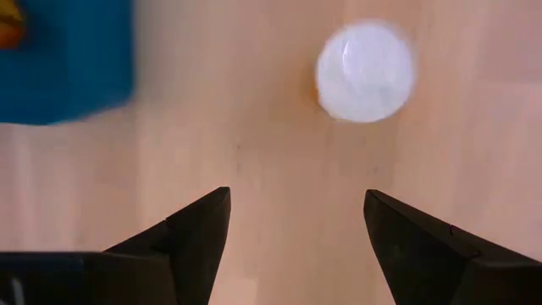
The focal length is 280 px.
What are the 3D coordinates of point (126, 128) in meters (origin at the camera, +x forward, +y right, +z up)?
(0.207, -0.112, 0.020)

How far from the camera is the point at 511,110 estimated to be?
0.653 feet

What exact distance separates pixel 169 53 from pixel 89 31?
5.9cm

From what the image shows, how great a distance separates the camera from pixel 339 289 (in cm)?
22.7

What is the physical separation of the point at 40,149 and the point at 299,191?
20.5 cm

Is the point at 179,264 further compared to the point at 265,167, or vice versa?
the point at 265,167

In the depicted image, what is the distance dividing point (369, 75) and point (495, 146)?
145mm

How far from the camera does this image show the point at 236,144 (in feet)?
0.68

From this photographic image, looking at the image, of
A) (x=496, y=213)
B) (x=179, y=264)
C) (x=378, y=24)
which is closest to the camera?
(x=179, y=264)

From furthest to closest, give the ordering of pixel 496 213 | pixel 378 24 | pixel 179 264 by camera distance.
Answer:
pixel 496 213 → pixel 378 24 → pixel 179 264

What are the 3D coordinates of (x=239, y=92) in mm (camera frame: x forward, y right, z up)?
(201, -25, 46)

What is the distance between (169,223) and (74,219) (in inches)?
7.93

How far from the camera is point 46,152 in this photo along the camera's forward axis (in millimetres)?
212

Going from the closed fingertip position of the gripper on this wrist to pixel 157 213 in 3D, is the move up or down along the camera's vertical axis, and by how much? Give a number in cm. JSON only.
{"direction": "down", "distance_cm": 2.8}

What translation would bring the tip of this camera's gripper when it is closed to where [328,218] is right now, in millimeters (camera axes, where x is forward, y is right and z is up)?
(107, 33, -31)

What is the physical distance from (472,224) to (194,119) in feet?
0.76

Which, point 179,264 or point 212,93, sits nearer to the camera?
point 179,264

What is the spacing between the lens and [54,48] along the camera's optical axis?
0.20m

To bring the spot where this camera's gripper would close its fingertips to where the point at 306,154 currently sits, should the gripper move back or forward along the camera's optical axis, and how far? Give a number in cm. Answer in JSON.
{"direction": "forward", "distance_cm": 9.9}

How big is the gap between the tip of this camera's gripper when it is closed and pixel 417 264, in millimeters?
49

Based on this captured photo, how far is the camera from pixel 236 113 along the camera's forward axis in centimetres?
20.4

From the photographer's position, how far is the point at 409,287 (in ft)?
0.25

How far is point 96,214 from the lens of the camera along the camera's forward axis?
0.723 ft

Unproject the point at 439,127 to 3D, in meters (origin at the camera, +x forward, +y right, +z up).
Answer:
(0.202, 0.124, 0.021)

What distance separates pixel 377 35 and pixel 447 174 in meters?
0.14

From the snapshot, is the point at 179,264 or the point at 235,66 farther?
the point at 235,66

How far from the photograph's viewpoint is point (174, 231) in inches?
2.75
